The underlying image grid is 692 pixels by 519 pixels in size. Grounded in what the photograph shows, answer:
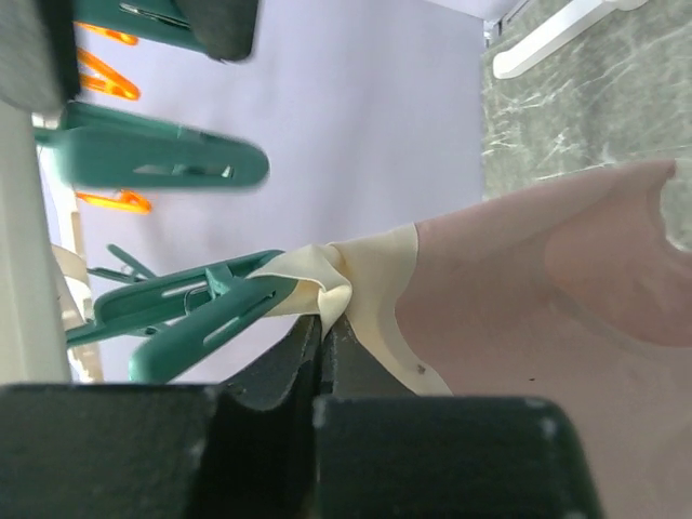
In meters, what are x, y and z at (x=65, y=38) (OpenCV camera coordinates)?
(-0.043, -0.034, 0.064)

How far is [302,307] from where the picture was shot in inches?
5.62

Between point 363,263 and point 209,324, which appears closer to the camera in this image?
point 209,324

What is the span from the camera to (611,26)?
0.423m

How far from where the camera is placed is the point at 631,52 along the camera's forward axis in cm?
39.9

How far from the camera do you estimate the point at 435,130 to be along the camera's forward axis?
60.1 centimetres

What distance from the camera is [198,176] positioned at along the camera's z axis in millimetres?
119

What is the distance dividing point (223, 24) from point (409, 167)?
0.468 meters

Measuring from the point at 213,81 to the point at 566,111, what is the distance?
413 mm

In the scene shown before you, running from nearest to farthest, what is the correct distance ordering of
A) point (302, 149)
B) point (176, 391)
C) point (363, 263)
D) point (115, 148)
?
1. point (176, 391)
2. point (115, 148)
3. point (363, 263)
4. point (302, 149)

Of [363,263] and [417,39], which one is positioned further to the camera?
[417,39]

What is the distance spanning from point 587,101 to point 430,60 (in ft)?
0.825

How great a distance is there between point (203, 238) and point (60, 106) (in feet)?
1.429

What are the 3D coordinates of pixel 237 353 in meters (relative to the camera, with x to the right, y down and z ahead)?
(-0.121, 0.103, 0.478)

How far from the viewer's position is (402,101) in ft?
1.942

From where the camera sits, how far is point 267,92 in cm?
53.4

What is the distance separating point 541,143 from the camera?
19.71 inches
